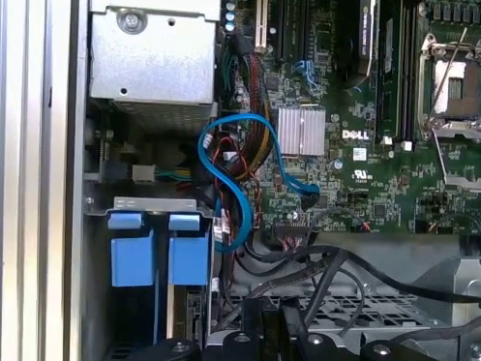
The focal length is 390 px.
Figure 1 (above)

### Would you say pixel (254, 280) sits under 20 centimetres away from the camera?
No.

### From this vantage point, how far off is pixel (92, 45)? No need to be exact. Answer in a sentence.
Along the camera's viewing axis, pixel (92, 45) is 19 centimetres out.

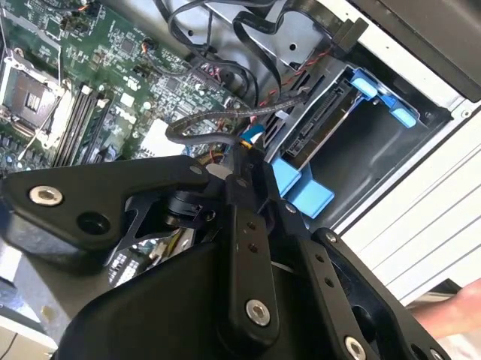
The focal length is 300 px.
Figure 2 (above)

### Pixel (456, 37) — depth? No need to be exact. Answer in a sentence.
The depth of pixel (456, 37) is 15 centimetres.

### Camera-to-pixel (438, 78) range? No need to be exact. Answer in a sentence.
Judging by eye, pixel (438, 78) is 16 centimetres from the camera.

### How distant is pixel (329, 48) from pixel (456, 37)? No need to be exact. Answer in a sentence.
Between pixel (456, 37) and pixel (329, 48), the distance is 9 centimetres.

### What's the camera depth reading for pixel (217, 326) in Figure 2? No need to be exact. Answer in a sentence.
Relative to the camera, pixel (217, 326) in Figure 2 sits at a depth of 7 centimetres.

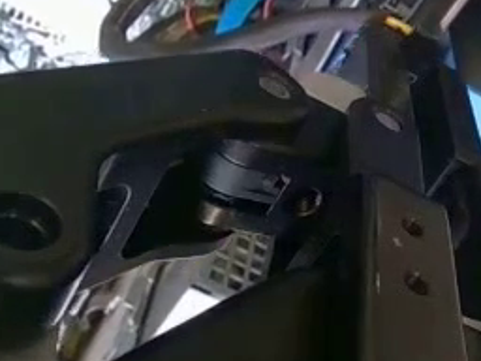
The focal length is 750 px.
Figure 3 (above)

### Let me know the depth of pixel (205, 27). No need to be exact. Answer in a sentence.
Seen from the camera, pixel (205, 27) lies at a depth of 29 centimetres.

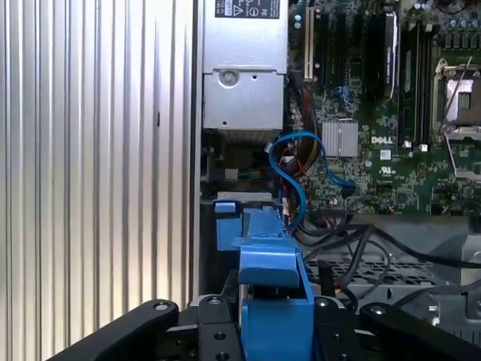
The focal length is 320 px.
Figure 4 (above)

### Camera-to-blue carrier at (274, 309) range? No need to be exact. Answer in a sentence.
The blue carrier at (274, 309) lies at roughly 11 centimetres from the camera.

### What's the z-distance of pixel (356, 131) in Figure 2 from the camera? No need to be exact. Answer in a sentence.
Looking through the camera, pixel (356, 131) in Figure 2 is about 28 centimetres away.

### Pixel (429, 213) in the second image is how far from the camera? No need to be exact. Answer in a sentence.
From where the picture was taken, pixel (429, 213) in the second image is about 39 centimetres away.

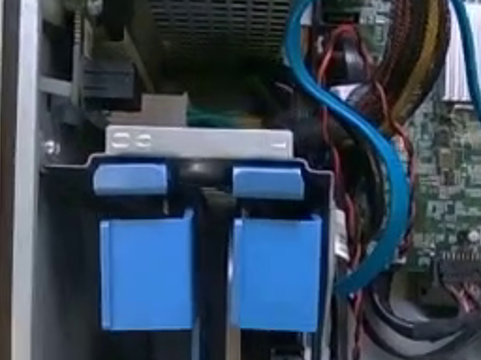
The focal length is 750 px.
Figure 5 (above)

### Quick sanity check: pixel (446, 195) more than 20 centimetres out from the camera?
Yes.

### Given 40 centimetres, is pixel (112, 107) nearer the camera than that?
Yes.

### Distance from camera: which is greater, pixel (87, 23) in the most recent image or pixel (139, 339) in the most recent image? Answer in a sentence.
Checking pixel (87, 23) in the most recent image against pixel (139, 339) in the most recent image, the farther from the camera turns out to be pixel (139, 339) in the most recent image.

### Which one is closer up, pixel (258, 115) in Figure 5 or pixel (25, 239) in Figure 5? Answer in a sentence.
Depth-wise, of pixel (258, 115) in Figure 5 and pixel (25, 239) in Figure 5, the nearer is pixel (25, 239) in Figure 5.

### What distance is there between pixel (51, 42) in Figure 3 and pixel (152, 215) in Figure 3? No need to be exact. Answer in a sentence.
A straight line from pixel (51, 42) in Figure 3 to pixel (152, 215) in Figure 3 would be 27 centimetres long.

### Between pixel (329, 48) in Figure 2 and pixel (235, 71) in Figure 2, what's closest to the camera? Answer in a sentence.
Out of pixel (329, 48) in Figure 2 and pixel (235, 71) in Figure 2, closest to the camera is pixel (329, 48) in Figure 2.

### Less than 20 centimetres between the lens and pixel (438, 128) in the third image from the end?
Yes.

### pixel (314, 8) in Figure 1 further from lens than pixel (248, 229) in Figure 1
Yes.

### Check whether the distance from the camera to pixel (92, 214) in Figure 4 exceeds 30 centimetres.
Yes.

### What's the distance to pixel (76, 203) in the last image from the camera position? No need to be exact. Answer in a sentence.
From where the picture was taken, pixel (76, 203) in the last image is about 18 centimetres away.

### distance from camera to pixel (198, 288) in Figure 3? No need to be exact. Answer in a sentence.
From where the picture was taken, pixel (198, 288) in Figure 3 is about 24 centimetres away.

